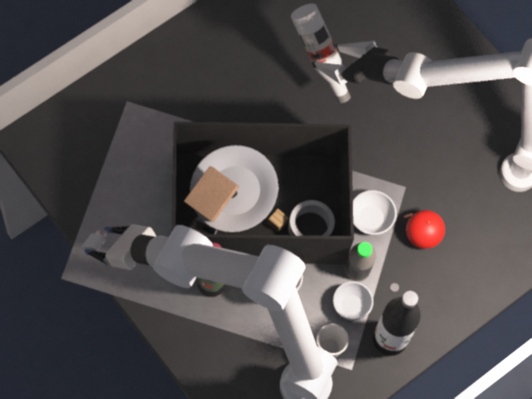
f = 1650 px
* **the block located at (278, 220) camera distance:** 3.6 m.
* **depth reading for pixel (431, 167):** 3.7 m.
* **the bottle located at (318, 44) → the block located at (278, 220) length:** 0.4 m.
* **the bottle located at (318, 44) z distance from camera:** 3.5 m.
* **pixel (423, 219) depth estimate:** 3.6 m.
